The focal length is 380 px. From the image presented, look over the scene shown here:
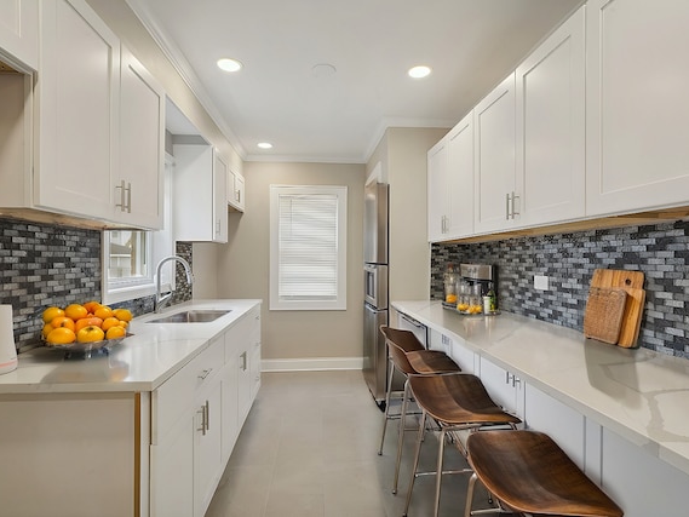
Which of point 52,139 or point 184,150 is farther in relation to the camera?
point 184,150

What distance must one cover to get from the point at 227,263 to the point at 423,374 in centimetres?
295

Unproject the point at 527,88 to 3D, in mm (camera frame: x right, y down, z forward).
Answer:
(876, -813, 1824)

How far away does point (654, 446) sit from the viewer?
0.79m

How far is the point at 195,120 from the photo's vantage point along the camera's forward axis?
8.92 feet

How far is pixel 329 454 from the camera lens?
2.50 metres

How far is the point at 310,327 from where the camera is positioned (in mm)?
4465

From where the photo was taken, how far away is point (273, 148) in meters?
4.18

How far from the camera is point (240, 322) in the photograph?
262 centimetres

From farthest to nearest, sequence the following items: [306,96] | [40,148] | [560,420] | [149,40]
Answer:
1. [306,96]
2. [149,40]
3. [560,420]
4. [40,148]

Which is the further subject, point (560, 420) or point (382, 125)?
point (382, 125)

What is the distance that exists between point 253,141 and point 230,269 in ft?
4.91

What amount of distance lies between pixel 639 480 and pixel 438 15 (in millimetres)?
2154

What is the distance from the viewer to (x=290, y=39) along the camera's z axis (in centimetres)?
215

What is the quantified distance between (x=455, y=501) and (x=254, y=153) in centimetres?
382

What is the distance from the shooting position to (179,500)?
1.41m

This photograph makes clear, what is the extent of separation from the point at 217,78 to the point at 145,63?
2.32 feet

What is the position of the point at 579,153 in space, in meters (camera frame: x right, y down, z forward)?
(0.89, -0.40, 1.45)

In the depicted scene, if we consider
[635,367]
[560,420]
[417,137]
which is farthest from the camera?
[417,137]

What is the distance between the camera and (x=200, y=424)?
1.67m

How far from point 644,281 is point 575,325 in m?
0.49

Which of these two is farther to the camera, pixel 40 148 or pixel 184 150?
pixel 184 150

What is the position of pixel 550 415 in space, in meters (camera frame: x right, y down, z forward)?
(0.93, 0.71, 1.71)
